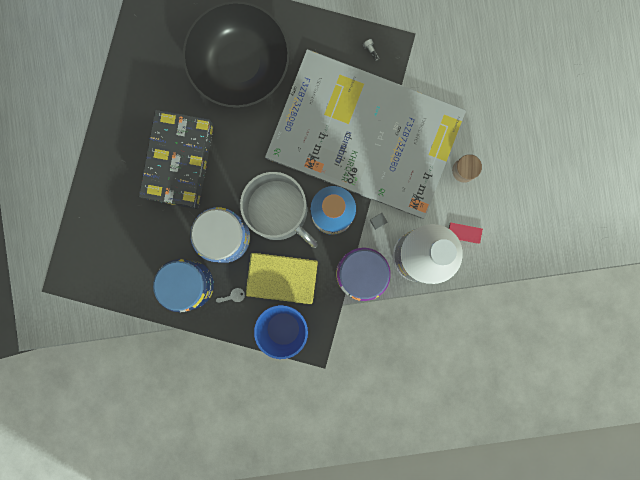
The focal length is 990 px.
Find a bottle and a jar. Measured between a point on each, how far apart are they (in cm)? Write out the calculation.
Bottle: pixel (333, 210), depth ≈ 126.8 cm
Jar: pixel (183, 285), depth ≈ 132.5 cm
Gap in the image plane ≈ 22.3 cm
Depth gap = 132.5 − 126.8 = 5.7 cm
Total distance = √(gap in the image plane² + depth gap²) = √(22.3² + 5.7²) = 23.0 cm
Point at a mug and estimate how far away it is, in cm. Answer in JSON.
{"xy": [275, 207], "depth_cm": 144.0}
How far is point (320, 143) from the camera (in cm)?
143.1
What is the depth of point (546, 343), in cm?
208.1
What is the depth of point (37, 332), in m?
1.442
